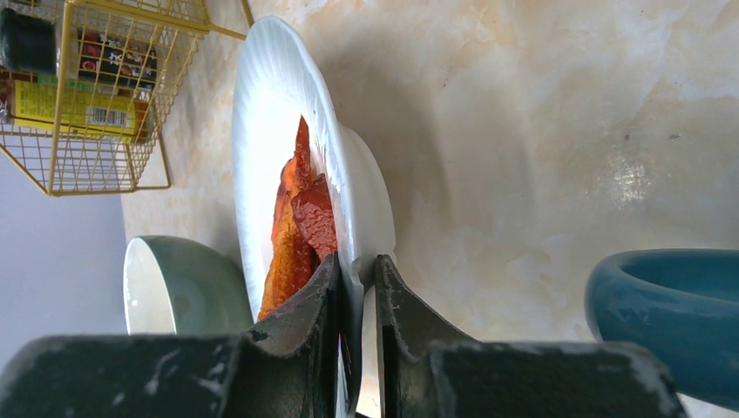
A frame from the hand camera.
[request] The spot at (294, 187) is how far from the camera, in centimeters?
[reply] around 17.2 cm
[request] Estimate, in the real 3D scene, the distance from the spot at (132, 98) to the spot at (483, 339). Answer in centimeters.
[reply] around 37.2 cm
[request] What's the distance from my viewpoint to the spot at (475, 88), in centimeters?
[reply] around 16.7 cm
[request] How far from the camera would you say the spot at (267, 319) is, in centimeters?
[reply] around 8.6 cm
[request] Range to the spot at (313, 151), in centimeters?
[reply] around 16.7 cm
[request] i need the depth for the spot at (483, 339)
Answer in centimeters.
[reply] around 17.4 cm
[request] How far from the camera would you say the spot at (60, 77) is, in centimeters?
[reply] around 25.5 cm
